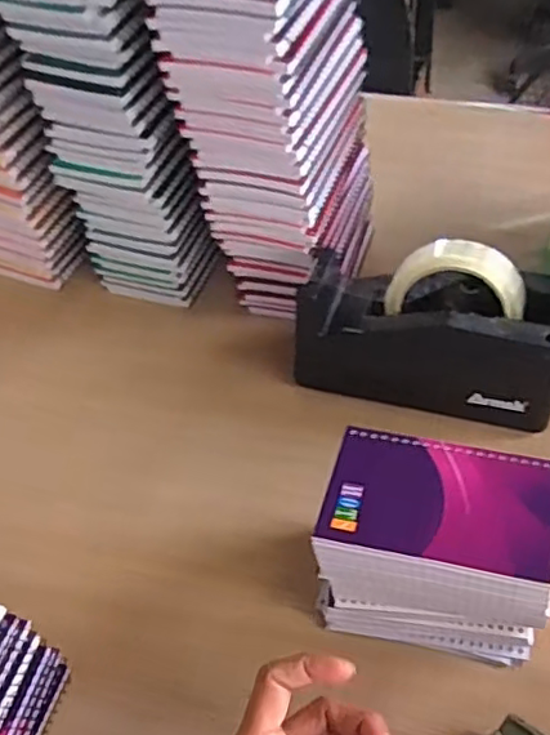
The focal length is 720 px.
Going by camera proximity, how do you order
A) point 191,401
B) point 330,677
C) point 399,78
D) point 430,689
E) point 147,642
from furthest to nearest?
point 399,78
point 191,401
point 147,642
point 430,689
point 330,677

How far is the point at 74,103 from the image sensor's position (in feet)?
1.925

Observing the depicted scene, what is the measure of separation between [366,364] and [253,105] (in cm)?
19.1

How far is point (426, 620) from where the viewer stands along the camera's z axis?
1.365 ft

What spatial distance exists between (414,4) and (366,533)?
7.266ft

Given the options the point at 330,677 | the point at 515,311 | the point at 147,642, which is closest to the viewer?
the point at 330,677

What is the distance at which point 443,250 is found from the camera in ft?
1.662

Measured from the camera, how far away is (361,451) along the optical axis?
1.366 feet

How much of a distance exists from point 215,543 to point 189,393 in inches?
5.73

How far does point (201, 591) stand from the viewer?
0.480 metres

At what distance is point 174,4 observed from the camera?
487mm

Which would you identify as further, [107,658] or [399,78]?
[399,78]

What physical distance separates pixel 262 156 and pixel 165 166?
0.094m

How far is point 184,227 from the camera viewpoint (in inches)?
25.24

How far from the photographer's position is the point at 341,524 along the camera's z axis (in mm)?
385

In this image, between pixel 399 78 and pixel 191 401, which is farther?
pixel 399 78

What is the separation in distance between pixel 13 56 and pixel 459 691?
548 millimetres

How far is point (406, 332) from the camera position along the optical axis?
1.723 feet

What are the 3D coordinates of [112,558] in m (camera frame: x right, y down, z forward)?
(-0.112, 0.134, 0.493)

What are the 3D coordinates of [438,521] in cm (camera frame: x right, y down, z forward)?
(8.9, 8.4, 37.7)

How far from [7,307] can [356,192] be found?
33.7cm

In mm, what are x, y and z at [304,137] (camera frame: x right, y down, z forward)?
(22, -151, 529)
